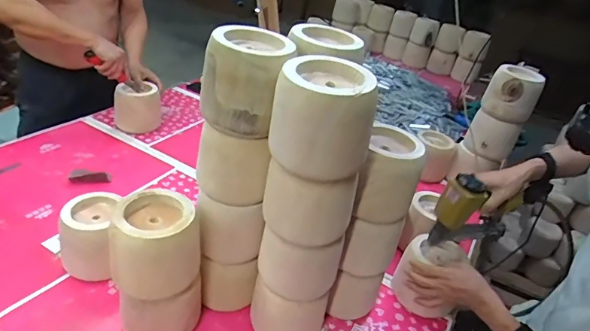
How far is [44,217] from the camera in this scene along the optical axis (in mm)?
967

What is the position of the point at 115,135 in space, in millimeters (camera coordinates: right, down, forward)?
(-547, -91, 1302)

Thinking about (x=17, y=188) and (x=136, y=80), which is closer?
(x=17, y=188)

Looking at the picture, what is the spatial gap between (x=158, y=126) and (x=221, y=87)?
831 millimetres

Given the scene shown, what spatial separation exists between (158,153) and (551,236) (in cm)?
158.8

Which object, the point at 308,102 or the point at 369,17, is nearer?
the point at 308,102

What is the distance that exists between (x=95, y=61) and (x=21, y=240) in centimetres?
52.3

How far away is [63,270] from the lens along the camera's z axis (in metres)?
0.836

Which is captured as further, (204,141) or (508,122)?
(508,122)

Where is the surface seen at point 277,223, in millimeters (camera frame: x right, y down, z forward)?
(-27, 87, 642)

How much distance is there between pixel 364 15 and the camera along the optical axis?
2.137m

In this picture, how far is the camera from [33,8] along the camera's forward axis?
1060 millimetres

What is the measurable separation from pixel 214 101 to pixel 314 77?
0.146 meters

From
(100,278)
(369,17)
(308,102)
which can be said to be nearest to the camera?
(308,102)

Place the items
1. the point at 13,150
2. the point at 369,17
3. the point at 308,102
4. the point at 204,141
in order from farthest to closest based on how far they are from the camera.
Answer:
the point at 369,17 → the point at 13,150 → the point at 204,141 → the point at 308,102

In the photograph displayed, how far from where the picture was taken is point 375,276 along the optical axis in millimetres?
815

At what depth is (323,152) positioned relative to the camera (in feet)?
1.749

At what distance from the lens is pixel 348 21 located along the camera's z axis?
7.161 feet

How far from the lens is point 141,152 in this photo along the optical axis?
124.1 cm

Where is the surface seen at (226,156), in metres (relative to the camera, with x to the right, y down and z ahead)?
(-0.107, -0.013, 0.662)

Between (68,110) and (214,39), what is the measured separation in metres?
0.963

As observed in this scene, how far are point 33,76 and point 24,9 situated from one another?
27.3 cm

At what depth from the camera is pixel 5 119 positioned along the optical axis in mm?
1559
